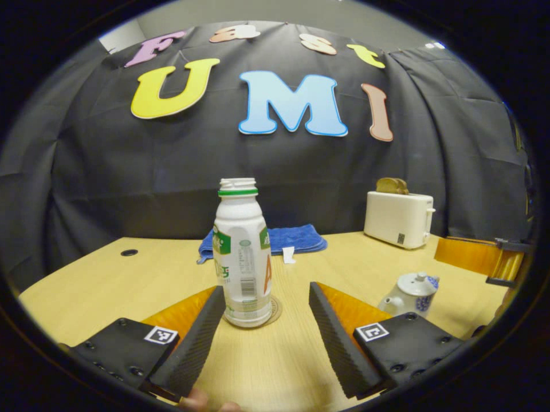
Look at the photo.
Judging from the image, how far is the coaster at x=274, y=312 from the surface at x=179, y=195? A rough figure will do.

about 49 cm

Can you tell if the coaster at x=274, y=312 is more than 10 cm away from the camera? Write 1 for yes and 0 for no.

1

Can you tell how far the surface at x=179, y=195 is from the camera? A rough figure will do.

about 53 cm

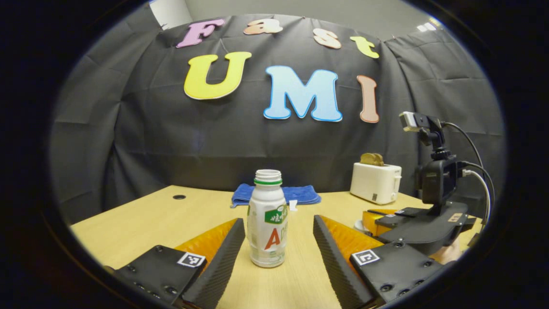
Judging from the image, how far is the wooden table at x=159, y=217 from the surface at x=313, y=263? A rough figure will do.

about 45 cm

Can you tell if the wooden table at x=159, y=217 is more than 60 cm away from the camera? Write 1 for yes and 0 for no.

0

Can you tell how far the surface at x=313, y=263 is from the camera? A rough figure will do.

about 21 cm

